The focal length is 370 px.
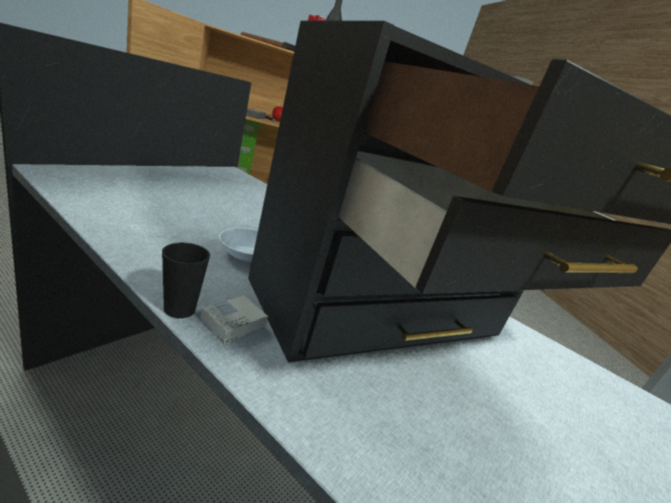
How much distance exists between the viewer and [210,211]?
1.06 metres

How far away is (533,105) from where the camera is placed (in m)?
0.28

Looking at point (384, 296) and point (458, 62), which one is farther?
point (384, 296)

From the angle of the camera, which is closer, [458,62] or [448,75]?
[448,75]

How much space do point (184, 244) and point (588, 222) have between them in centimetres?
58.4

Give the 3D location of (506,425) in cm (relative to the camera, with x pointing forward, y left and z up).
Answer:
(60.3, -27.6, -28.2)

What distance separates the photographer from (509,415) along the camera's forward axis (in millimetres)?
627

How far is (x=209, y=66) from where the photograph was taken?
1748mm

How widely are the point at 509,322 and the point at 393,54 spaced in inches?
27.84

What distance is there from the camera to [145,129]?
47.25 inches

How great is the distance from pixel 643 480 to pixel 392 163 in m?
0.63

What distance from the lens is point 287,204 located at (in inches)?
24.41

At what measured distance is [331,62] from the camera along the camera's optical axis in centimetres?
50.3

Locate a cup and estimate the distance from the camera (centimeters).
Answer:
(183, 277), 58.0 centimeters

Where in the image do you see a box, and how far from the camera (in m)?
(233,318), 0.616 m

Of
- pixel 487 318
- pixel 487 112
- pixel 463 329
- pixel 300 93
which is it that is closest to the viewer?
pixel 487 112

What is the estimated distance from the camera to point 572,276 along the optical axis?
1.619 ft

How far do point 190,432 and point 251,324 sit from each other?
83.1cm

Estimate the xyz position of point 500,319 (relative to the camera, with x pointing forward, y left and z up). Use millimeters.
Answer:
(808, -357, -148)
